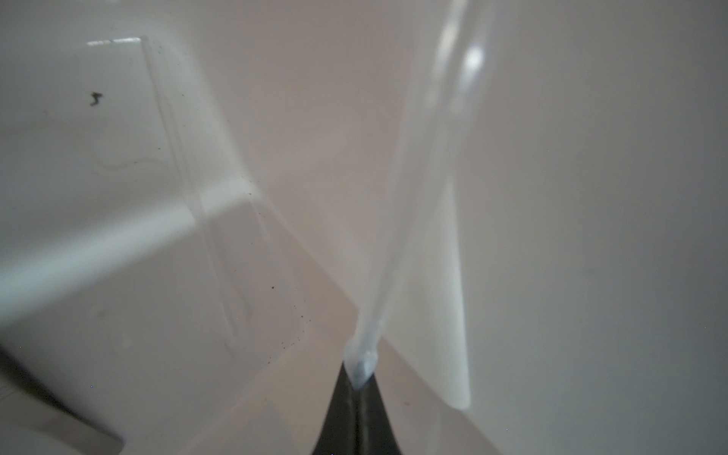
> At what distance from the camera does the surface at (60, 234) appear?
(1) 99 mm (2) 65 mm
1
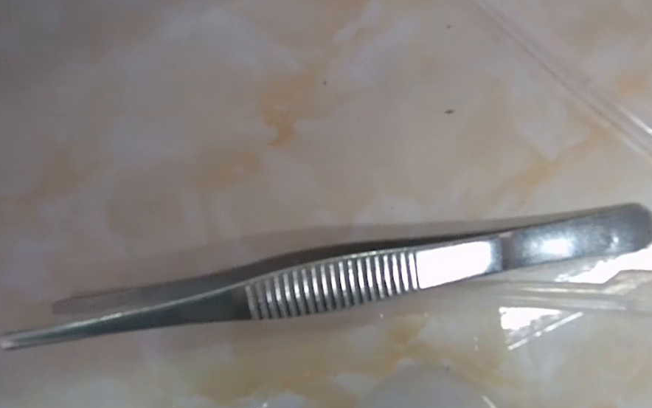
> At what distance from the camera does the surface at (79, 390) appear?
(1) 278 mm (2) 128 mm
2
